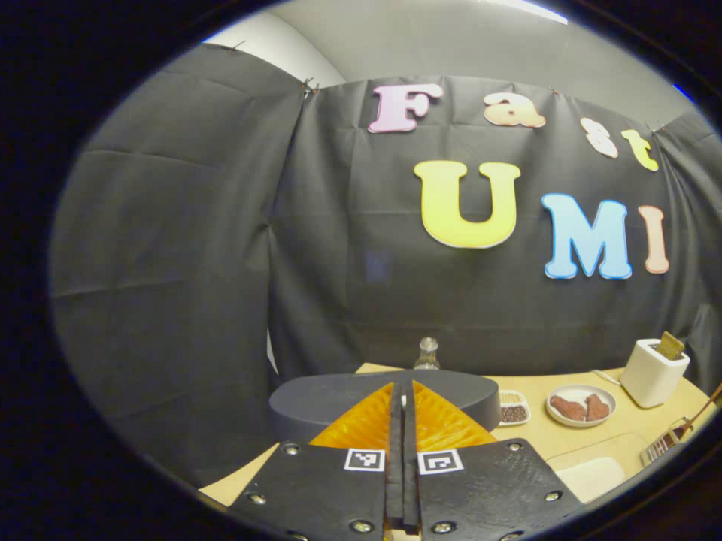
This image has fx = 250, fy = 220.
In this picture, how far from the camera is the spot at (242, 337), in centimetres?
In camera coordinates, the spot at (242, 337) has a depth of 77.4 centimetres.
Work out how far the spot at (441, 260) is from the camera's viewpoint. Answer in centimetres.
The distance from the camera to the spot at (441, 260) is 69.8 centimetres.
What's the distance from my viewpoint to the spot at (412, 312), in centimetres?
From the viewpoint of this photo, the spot at (412, 312) is 74.1 centimetres away.
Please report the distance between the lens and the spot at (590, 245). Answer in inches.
The spot at (590, 245) appears at a camera distance of 20.1 inches.
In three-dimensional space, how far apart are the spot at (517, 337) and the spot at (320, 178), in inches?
The actual distance between the spot at (517, 337) and the spot at (320, 178) is close to 37.5 inches.
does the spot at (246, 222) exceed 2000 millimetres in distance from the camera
Nope.
